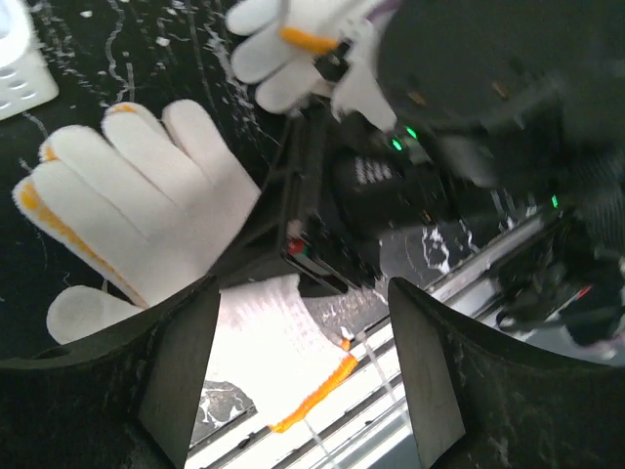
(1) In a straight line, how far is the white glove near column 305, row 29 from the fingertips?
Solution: 210 mm.
